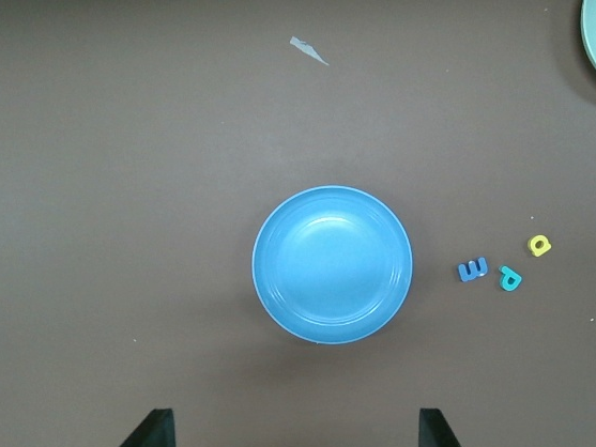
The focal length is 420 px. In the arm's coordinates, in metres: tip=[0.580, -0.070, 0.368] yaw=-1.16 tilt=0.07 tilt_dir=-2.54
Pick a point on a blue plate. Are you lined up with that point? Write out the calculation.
Blue plate: pixel (332, 264)
Going straight down, the gripper lands at: (312, 265)
Gap right in the image: about 0.025 m
Gap up in the image: about 0.000 m
Image right, in the arm's axes = (cos(yaw), sin(yaw)) = (cos(-1.16), sin(-1.16)) = (0.399, -0.917)
Image up, in the arm's axes = (-sin(yaw), cos(yaw)) = (0.917, 0.399)
Move = gap right * image right + gap up * image up = 0.025 * (0.399, -0.917) + 0.000 * (0.917, 0.399) = (0.010, -0.023) m
New position = tip + move = (0.580, -0.070) + (0.010, -0.023) = (0.590, -0.093) m
Length of the move = sqrt(0.010^2 + (-0.023)^2) = 0.025 m
Lined up (within 0.02 m)? 0.025 >= 0.02, so no
